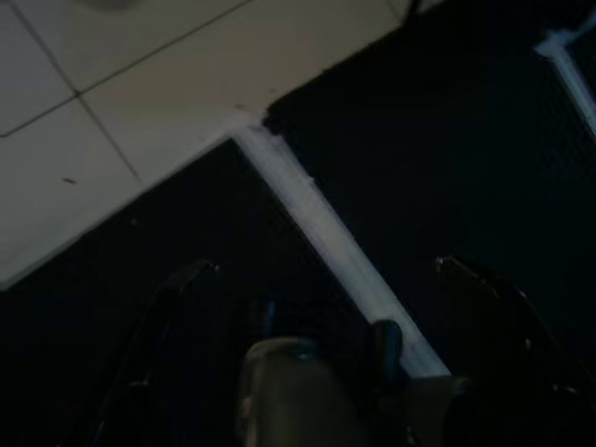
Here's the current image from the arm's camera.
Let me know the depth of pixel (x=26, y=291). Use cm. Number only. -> 58.7
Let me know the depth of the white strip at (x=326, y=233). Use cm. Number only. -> 66.9
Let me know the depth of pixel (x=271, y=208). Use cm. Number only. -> 65.0
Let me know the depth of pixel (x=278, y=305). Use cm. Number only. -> 64.4
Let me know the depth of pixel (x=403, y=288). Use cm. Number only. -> 69.5
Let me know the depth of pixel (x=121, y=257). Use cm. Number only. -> 61.2
